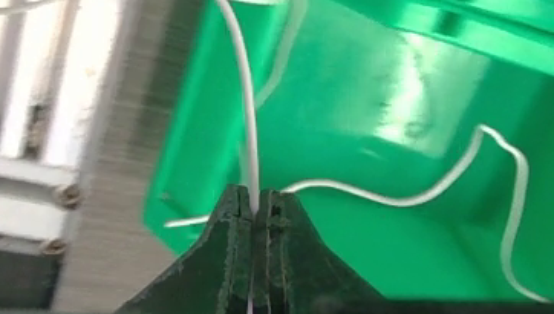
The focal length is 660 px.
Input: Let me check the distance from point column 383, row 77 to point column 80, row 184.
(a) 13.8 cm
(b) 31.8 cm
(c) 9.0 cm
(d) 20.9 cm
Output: (a)
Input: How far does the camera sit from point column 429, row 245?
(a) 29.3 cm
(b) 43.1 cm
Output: (a)
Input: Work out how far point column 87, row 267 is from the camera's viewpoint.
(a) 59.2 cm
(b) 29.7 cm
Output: (b)
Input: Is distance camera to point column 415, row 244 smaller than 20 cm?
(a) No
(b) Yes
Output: (a)
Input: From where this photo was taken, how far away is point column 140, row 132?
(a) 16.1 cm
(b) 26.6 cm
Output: (b)
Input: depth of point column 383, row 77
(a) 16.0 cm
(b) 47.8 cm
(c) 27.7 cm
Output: (c)
